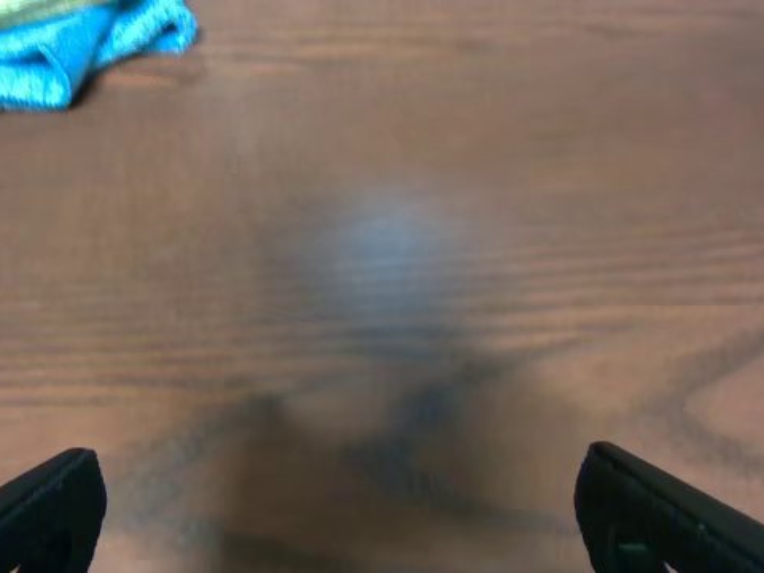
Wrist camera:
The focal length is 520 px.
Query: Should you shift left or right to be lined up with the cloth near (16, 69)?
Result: Left.
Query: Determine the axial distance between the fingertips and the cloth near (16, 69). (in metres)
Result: 0.208 m.
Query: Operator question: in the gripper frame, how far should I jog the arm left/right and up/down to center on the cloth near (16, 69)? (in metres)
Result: 0.158 m to the left; 0.057 m up.
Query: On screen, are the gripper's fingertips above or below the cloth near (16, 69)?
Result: Below.
